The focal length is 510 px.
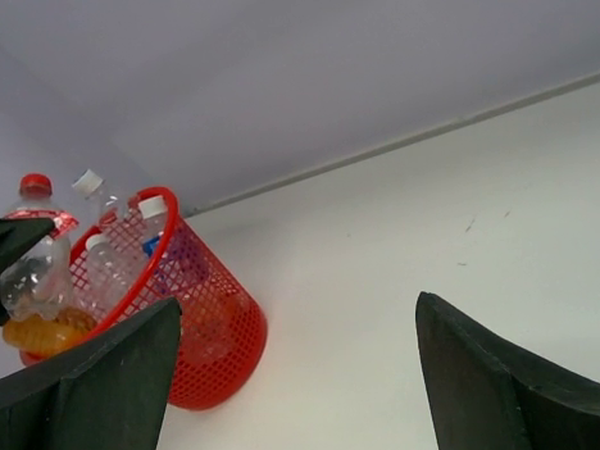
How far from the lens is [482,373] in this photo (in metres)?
0.090

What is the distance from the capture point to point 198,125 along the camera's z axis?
0.920 metres

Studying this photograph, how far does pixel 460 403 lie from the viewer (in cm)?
10.3

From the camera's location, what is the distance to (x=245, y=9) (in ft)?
2.343

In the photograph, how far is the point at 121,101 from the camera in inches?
36.55

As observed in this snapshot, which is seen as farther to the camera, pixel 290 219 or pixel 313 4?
pixel 290 219

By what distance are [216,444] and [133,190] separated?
0.594 meters

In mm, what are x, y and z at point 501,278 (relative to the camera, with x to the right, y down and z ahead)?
(208, 56, 513)

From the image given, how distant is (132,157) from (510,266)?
31.03 inches

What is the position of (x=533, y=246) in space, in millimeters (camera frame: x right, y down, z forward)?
(241, 23, 513)

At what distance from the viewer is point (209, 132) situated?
3.038ft

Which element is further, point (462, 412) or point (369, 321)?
point (369, 321)

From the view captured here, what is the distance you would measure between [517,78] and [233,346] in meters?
0.511

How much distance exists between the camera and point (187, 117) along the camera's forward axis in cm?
91.0

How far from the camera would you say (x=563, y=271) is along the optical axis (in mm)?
476

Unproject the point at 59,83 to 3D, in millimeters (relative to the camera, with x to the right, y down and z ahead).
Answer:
(-436, -255, 935)

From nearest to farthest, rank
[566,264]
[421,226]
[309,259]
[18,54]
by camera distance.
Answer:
[566,264]
[421,226]
[309,259]
[18,54]

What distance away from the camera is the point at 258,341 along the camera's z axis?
2.158ft

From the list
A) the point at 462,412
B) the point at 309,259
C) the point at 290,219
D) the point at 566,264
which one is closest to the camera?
the point at 462,412

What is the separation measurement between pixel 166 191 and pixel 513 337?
16.14 inches

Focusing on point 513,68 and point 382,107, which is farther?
point 382,107

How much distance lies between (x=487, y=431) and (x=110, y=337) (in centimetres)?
7.9

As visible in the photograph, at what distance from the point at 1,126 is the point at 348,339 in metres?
0.682
